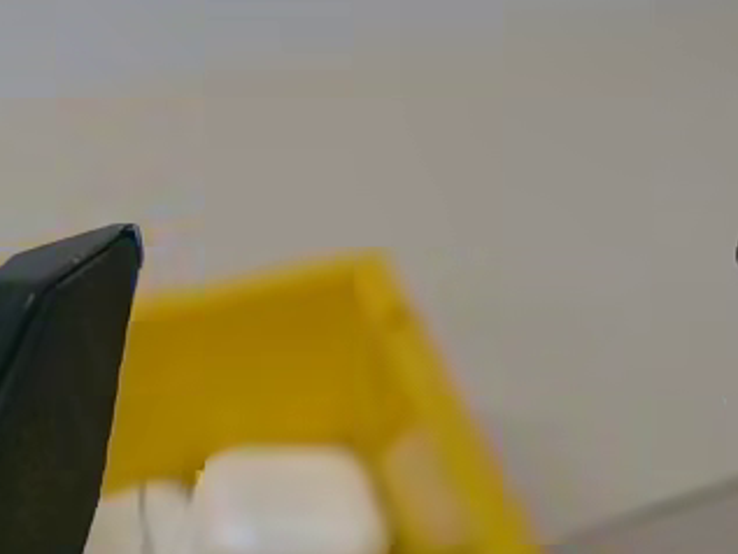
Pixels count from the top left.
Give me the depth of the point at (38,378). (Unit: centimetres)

7.1 centimetres

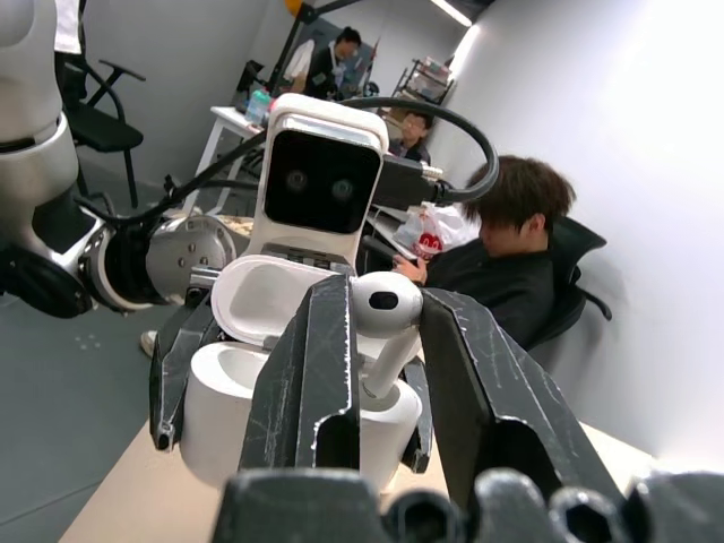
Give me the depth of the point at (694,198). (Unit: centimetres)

96.2 centimetres

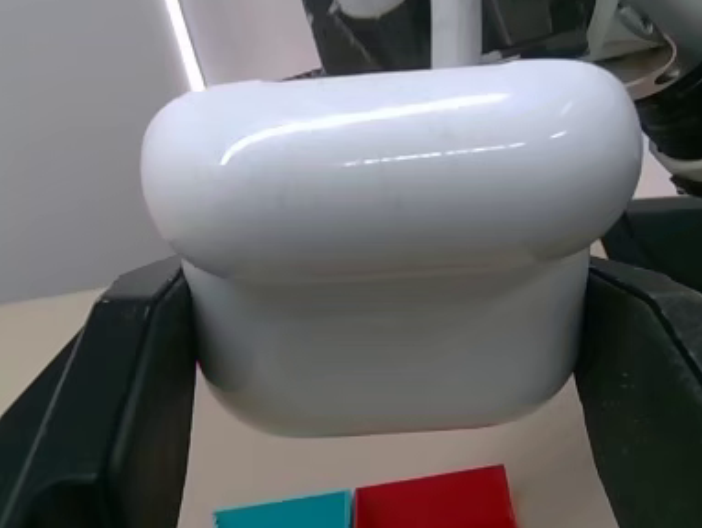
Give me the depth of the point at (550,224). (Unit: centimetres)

7.3 centimetres

